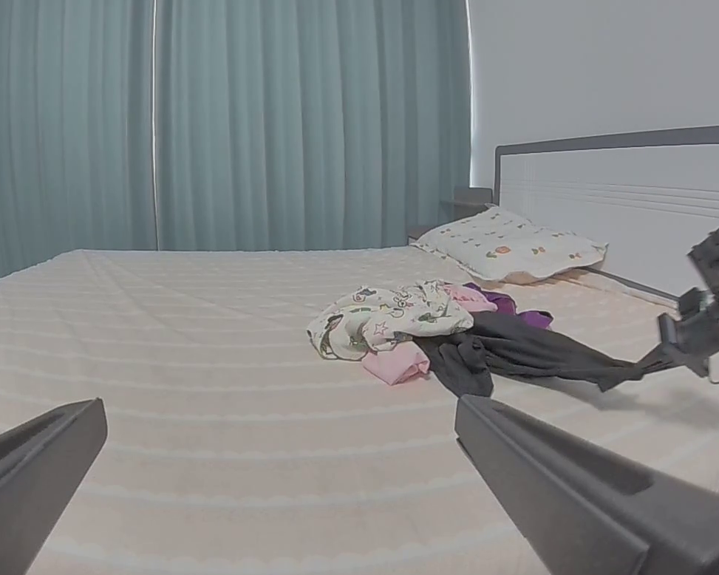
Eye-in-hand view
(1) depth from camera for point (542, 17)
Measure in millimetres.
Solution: 1254 millimetres
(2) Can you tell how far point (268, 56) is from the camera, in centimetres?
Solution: 165.6 centimetres
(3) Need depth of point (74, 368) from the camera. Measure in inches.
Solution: 21.6 inches
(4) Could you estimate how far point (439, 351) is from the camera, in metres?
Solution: 0.680 metres
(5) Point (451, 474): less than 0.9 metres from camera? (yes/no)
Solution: yes
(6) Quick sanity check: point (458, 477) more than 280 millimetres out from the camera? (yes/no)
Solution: yes
